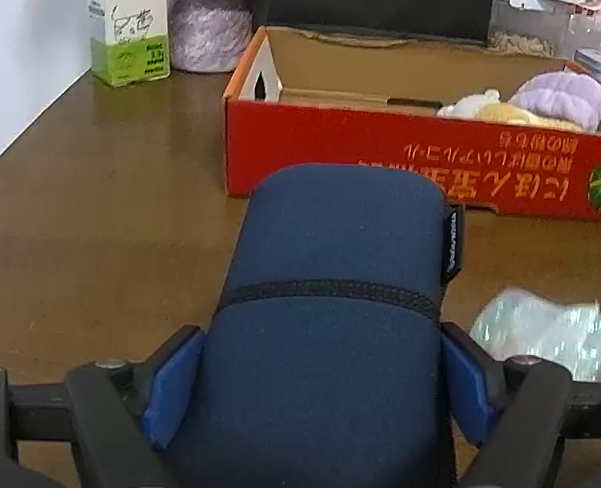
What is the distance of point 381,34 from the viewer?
0.613 m

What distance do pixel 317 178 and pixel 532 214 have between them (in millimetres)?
268

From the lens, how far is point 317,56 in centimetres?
55.5

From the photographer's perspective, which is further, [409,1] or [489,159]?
[409,1]

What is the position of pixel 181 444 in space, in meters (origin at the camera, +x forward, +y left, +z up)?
(0.123, 0.027, -0.046)

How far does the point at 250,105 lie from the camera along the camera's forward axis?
0.354 metres

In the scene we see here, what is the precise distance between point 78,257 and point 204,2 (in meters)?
0.384

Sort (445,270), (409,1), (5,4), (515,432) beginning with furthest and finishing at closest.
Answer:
(5,4)
(409,1)
(445,270)
(515,432)

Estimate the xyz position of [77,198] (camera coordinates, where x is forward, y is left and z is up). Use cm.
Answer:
(38.5, 15.8, 3.0)

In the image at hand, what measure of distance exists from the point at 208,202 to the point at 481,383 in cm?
30.1

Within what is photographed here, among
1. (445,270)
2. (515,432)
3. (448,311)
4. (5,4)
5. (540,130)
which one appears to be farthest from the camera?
(5,4)

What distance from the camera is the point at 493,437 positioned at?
0.077m

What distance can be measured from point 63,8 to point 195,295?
1.934 feet

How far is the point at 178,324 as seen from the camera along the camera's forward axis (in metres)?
0.285

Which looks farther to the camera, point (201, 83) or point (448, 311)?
point (201, 83)

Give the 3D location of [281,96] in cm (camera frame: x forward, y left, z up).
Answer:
(57.0, 2.0, 14.9)

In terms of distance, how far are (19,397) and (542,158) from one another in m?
0.356

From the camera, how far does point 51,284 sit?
303 mm

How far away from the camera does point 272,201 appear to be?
0.573ft

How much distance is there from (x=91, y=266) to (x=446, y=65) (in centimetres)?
40.7

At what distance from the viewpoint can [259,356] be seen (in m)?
0.132

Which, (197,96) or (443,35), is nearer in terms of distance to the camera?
(197,96)

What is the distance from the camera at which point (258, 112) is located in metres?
0.356
